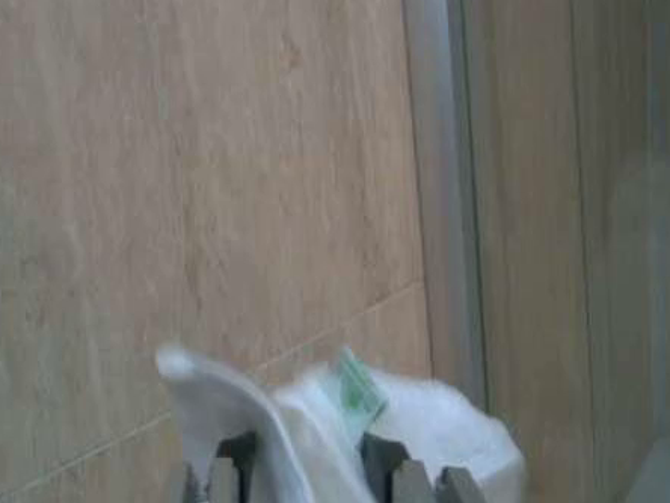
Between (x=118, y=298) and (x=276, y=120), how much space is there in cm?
14.9

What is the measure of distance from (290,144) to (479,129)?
8.21 inches

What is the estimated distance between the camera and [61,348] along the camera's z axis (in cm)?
24.3

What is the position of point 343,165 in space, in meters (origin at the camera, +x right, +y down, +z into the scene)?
(0.005, -0.052, 0.403)

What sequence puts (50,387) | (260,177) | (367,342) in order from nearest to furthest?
1. (50,387)
2. (260,177)
3. (367,342)

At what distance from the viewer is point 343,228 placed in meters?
0.401

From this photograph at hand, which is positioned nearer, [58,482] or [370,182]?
[58,482]

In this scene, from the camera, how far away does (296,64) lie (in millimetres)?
369

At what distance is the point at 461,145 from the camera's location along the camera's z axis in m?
0.461

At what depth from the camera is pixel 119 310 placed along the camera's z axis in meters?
0.267

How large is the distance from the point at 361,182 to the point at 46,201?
0.248 meters

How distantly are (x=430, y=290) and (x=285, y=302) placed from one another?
175 millimetres

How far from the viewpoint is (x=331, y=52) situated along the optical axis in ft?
1.300

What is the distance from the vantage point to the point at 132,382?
271 millimetres

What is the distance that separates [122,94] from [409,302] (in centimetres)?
28.7

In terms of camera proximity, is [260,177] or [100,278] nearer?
[100,278]

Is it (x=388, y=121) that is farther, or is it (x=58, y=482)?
(x=388, y=121)

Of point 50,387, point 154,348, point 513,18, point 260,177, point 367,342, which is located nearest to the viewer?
point 50,387

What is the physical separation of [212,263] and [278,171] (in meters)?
0.075

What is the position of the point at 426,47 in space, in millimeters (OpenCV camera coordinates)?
(81, -138, 466)

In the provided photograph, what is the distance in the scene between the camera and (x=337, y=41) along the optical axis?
401 millimetres

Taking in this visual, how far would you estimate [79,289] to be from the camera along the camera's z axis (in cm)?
25.0

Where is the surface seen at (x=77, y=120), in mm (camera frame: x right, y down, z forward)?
(-137, -53, 252)
